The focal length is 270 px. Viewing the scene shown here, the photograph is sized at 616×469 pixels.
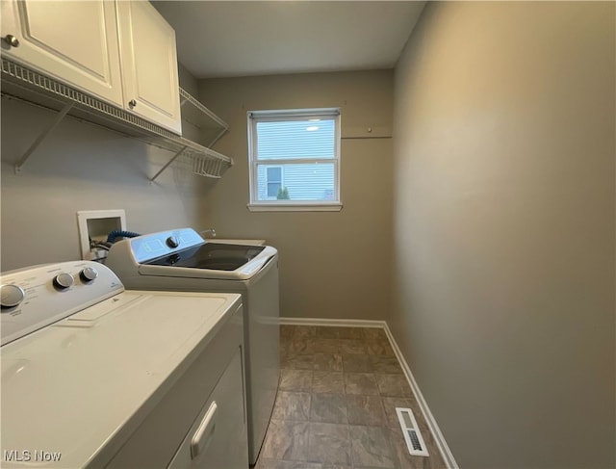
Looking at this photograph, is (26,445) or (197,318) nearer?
(26,445)

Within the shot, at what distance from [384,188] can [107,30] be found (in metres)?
2.12

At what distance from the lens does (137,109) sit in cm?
117

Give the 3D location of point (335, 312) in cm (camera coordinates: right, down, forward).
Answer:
(28, 79, 269)

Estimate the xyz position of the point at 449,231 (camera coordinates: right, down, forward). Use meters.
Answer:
(0.70, -0.01, 1.31)

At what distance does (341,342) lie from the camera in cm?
241

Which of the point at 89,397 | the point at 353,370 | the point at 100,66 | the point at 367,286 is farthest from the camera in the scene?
the point at 367,286

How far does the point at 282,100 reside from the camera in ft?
8.10

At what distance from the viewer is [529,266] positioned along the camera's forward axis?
2.59 ft

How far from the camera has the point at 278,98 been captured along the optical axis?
2471mm

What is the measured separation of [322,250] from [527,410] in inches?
75.8

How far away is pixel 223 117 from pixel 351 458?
2.72 m

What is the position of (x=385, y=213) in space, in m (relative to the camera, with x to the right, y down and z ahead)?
(0.73, -0.20, 2.52)

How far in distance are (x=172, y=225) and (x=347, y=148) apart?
5.39 feet

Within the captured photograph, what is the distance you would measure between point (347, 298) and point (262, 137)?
181 cm

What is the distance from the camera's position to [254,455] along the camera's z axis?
1287 millimetres

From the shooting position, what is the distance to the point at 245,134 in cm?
254

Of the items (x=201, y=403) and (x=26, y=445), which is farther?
(x=201, y=403)

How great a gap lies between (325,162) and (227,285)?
184 cm

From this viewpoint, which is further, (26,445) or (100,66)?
(100,66)

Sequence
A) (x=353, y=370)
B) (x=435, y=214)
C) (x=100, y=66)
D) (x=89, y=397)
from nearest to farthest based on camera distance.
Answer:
(x=89, y=397)
(x=100, y=66)
(x=435, y=214)
(x=353, y=370)

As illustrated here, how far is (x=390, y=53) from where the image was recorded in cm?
211

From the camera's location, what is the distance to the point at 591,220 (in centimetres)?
60
